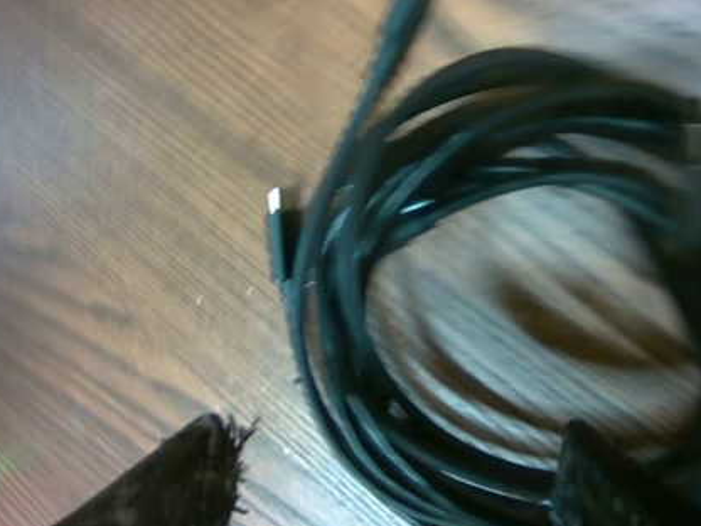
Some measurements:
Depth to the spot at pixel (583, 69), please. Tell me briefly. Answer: 13 cm, roughly.
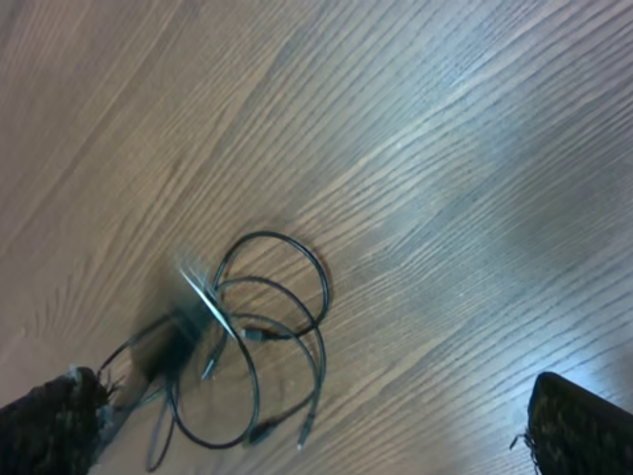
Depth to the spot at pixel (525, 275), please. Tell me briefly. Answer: 34 cm, roughly.
